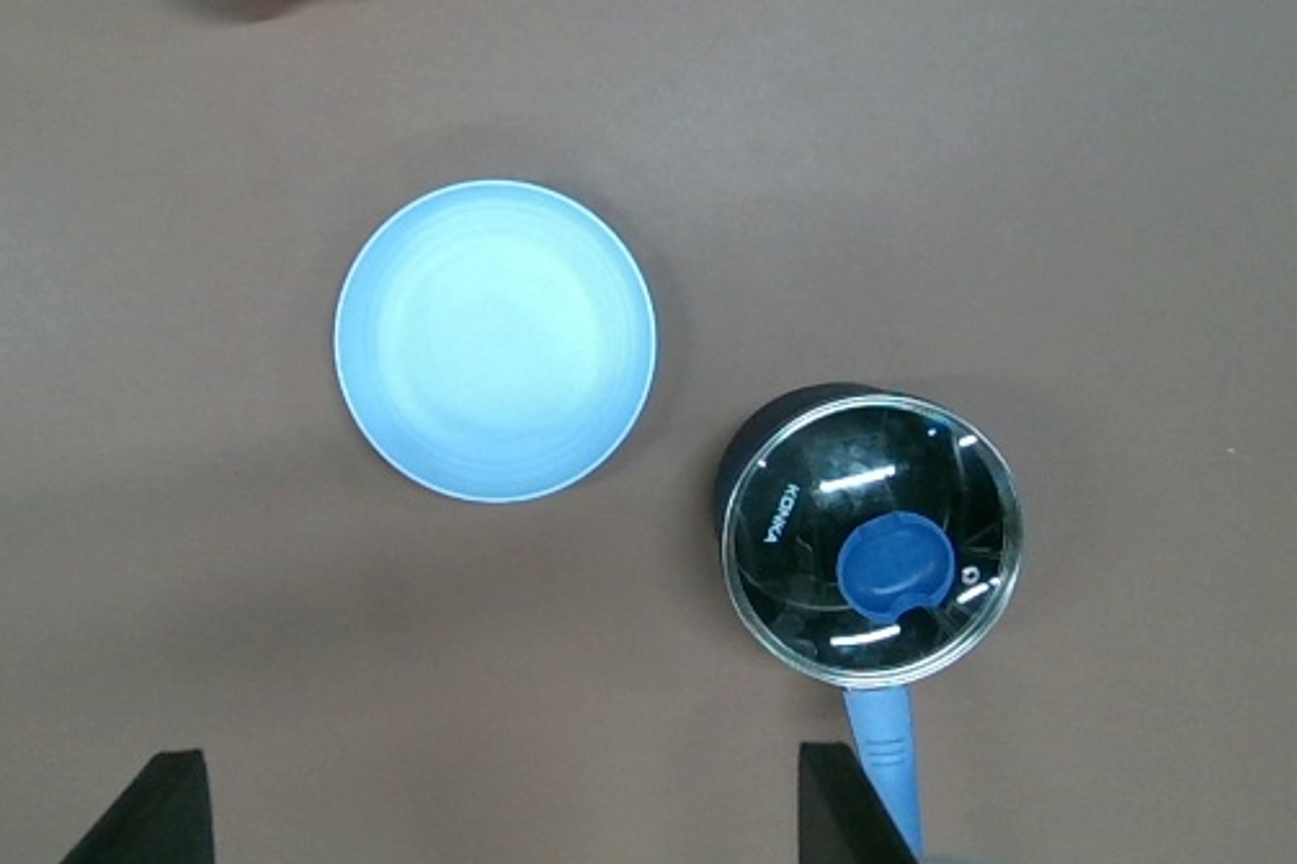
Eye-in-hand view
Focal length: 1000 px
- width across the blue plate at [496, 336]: 20.2 cm
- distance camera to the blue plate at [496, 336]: 64.4 cm
